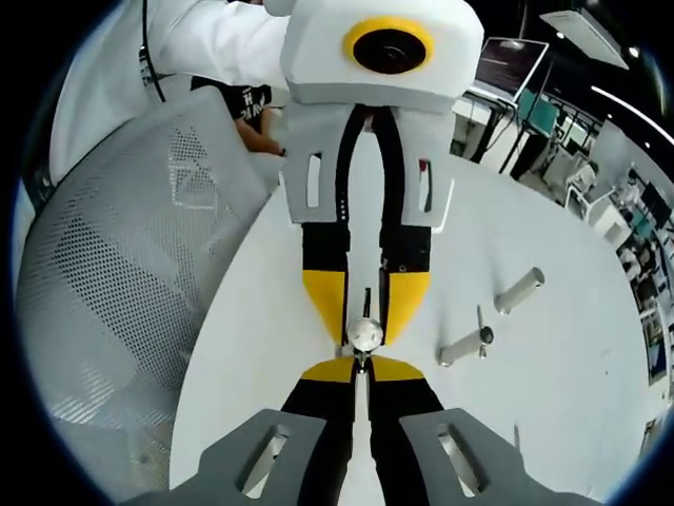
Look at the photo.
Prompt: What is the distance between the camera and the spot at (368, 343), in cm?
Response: 10.9

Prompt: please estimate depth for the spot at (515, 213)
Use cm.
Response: 33.3

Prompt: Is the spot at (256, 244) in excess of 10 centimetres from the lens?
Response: yes

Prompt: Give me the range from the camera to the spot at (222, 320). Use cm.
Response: 16.5

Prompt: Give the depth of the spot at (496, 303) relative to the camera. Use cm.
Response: 20.8

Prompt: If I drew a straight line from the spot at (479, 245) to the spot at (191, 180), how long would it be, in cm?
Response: 34.7

